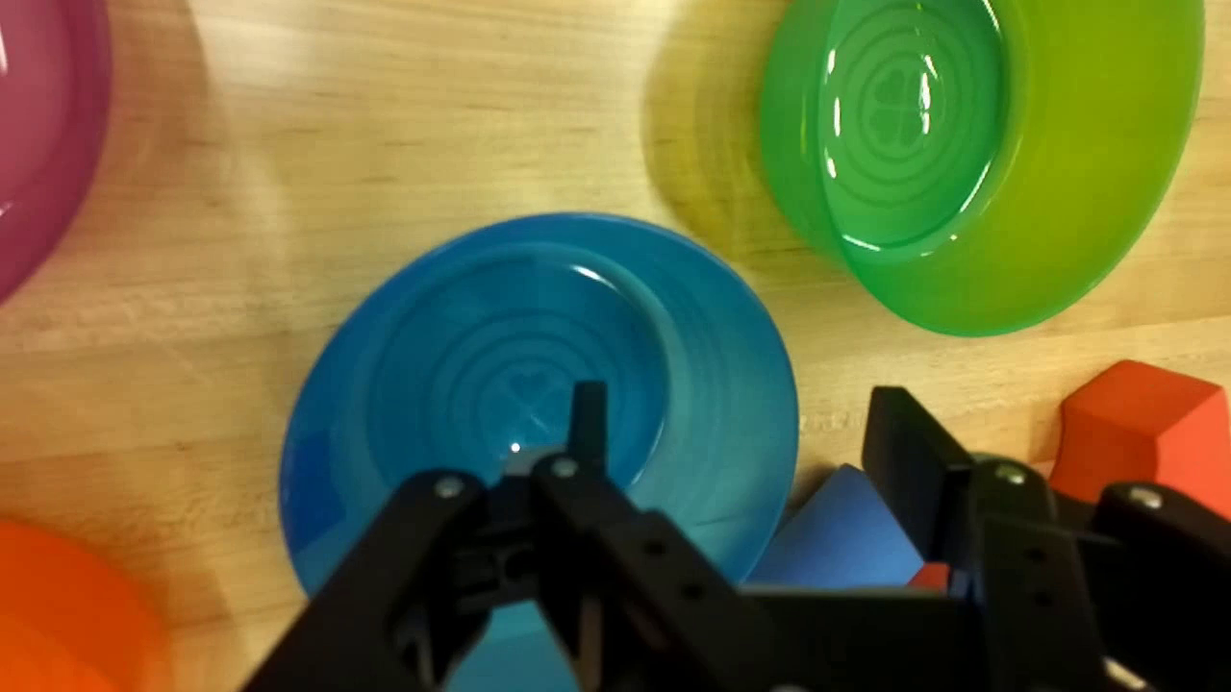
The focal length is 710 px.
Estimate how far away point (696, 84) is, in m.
0.19
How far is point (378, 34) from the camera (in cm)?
16.6
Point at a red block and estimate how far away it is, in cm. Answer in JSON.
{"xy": [1143, 419], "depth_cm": 24.9}
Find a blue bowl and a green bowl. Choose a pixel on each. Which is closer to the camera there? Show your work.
Blue bowl: at (562, 299), depth ≈ 17.8 cm
Green bowl: at (976, 121), depth ≈ 22.2 cm
Depths: 17.8 < 22.2
Closer: blue bowl
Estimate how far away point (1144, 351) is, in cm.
28.2
